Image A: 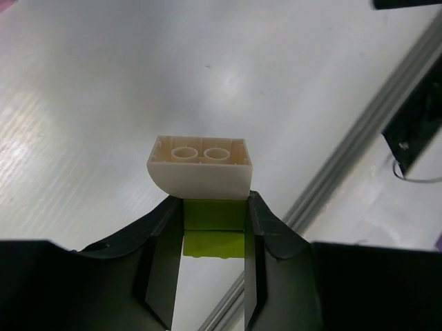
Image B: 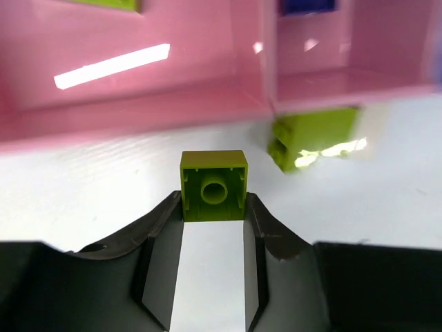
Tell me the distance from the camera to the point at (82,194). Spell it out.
Twenty centimetres

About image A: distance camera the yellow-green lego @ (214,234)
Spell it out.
Fourteen centimetres

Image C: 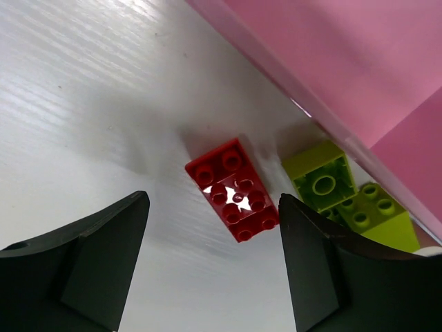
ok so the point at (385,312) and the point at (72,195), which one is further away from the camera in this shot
The point at (72,195)

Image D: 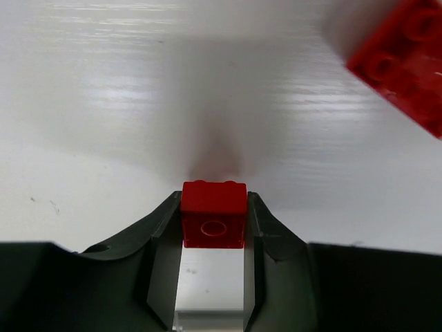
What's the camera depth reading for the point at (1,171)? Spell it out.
Fifteen centimetres

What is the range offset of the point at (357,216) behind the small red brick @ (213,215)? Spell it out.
Six centimetres

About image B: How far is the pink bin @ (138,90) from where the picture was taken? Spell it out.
Seventeen centimetres

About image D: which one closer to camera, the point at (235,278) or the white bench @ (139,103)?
The white bench @ (139,103)

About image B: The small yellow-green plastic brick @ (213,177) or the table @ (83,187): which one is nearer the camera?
The small yellow-green plastic brick

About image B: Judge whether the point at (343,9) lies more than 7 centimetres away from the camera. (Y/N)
Y

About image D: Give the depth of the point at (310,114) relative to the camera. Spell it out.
Thirteen centimetres

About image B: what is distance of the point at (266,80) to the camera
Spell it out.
Eleven centimetres

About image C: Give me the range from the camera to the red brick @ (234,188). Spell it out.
Fifteen centimetres

